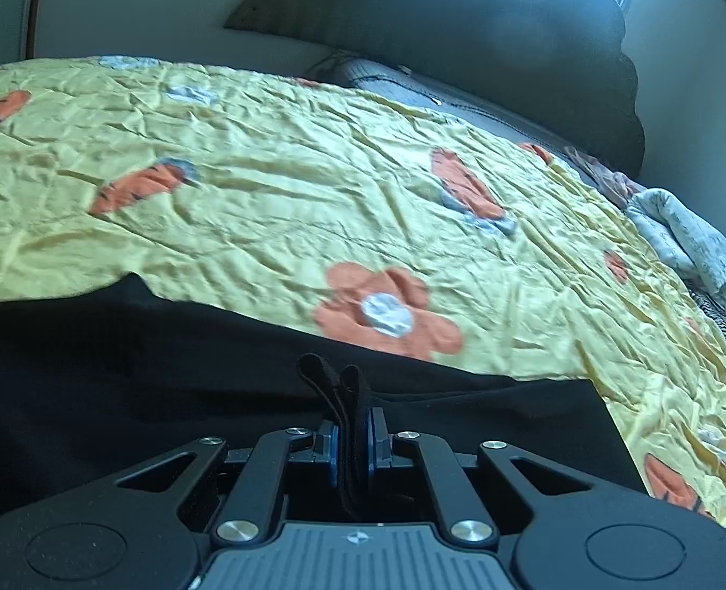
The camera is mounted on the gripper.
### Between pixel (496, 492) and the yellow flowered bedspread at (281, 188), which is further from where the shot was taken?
the yellow flowered bedspread at (281, 188)

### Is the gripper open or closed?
Closed on black fabric

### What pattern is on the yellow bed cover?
Orange and white flowers

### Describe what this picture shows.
A gripper pinches a fold of black cloth lying on a bed with a wrinkled yellow flowered cover, with a dark headboard behind.

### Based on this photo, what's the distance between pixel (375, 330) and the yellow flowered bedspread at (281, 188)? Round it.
15 centimetres

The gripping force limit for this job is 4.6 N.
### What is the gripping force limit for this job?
4.6 N

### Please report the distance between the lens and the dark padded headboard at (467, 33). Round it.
120 centimetres

